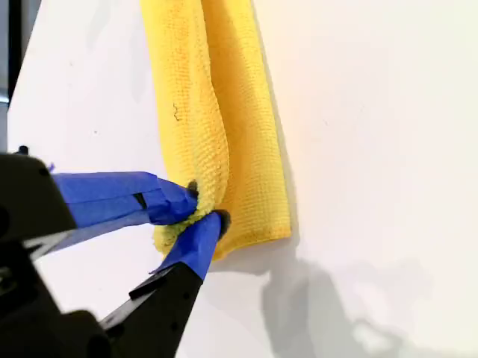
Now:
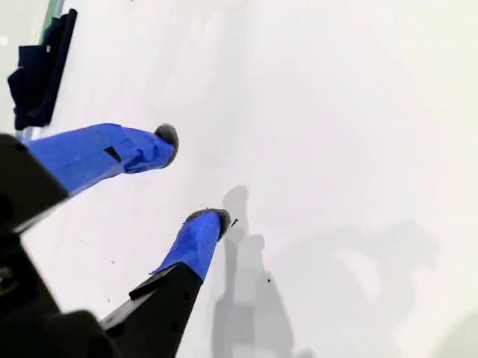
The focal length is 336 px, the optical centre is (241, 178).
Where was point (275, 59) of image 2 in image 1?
[298, 160]
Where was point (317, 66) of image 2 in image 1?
[349, 160]
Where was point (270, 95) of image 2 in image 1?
[306, 197]
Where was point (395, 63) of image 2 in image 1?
[436, 144]
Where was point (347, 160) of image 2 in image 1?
[425, 250]
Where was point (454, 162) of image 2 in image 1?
out of view
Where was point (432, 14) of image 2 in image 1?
[456, 91]
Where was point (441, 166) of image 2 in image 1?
out of view
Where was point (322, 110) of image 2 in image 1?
[372, 203]
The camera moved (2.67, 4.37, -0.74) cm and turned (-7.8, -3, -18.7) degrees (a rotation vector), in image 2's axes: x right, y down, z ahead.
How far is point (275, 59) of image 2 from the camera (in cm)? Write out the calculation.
In image 1: (298, 160)
Lens distortion: small
Without the rotation = (298, 160) rotated by (7.8, 3, 18.7) degrees = (327, 137)
Disparity in y = 137 − 59 = 78 px
Pixels from centre = 137 − 178 = -41 px
Depth = (focal length × move down − pixels from centre × move ahead) / disparity = (336 × 4.37 − (-41) × (-0.74)) / 78 = (1468.32 − 30.34) / 78 = 1437.98 / 78 = 18.4 cm
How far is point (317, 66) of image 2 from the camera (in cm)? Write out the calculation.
In image 1: (349, 160)
Lens distortion: small
Without the rotation = (349, 160) rotated by (7.8, 3, 18.7) degrees = (377, 153)
Disparity in y = 153 − 66 = 87 px
Pixels from centre = 153 − 178 = -25 px
Depth = (focal length × move down − pixels from centre × move ahead) / disparity = (336 × 4.37 − (-25) × (-0.74)) / 87 = (1468.32 − 18.5) / 87 = 1449.82 / 87 = 16.7 cm
